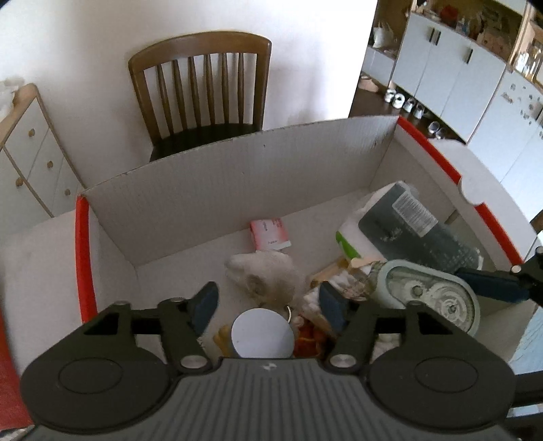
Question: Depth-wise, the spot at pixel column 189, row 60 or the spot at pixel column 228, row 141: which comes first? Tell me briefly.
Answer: The spot at pixel column 228, row 141 is in front.

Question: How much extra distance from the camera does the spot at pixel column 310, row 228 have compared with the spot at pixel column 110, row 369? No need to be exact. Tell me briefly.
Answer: Roughly 20 centimetres.

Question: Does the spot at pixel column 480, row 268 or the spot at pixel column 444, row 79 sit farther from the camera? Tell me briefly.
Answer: The spot at pixel column 444, row 79, by depth.

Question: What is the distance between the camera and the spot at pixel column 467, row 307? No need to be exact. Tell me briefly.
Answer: Its depth is about 12 centimetres.

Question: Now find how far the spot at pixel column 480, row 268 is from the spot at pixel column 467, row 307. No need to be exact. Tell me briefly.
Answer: About 4 centimetres apart.

